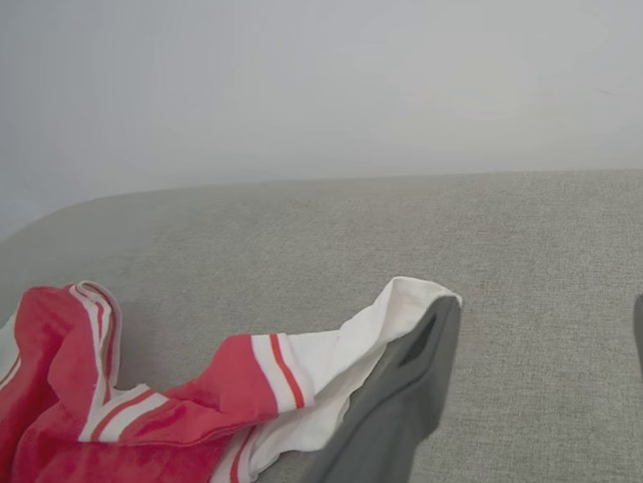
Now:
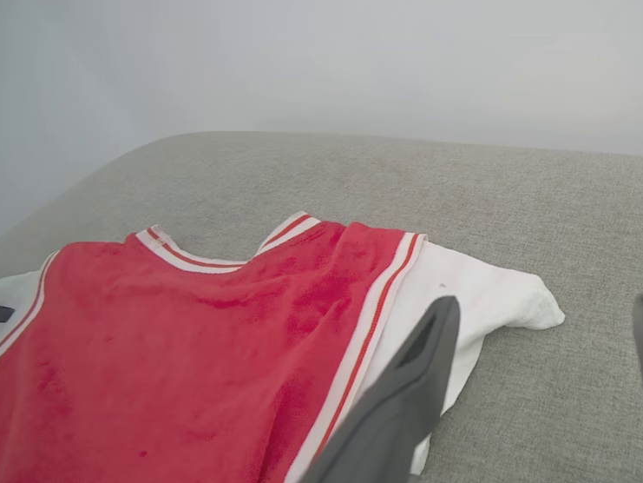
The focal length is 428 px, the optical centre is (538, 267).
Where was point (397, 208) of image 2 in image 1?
[309, 237]
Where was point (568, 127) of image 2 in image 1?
[474, 154]
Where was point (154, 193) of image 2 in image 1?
[64, 255]
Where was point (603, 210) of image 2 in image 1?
[495, 217]
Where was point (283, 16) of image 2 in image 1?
[186, 76]
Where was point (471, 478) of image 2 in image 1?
hidden
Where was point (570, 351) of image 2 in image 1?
[466, 332]
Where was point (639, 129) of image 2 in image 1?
[537, 150]
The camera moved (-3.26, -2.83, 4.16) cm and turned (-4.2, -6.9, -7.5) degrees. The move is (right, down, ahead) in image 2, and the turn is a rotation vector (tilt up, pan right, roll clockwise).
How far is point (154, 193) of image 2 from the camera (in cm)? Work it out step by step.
Match in image 1: (64, 255)
Lens distortion: too large to triangulate
Estimated depth ≈ 40.3 cm
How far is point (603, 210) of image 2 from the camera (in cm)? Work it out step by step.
Match in image 1: (495, 217)
Lens distortion: small
With the camera's turn undone = (495, 217) rotated by (4.2, 6.9, 7.5) degrees = (555, 183)
Disparity in x = 555 − 603 = -48 px
Pixels from centre = 555 − 538 = 17 px
Depth = (focal length × move right − pixels from centre × move ahead) / disparity = (428 × (-3.26) − 17 × 4.16) / (-48) = (-1395.28 − 70.72) / (-48) = -1466 / (-48) = 30.5 cm
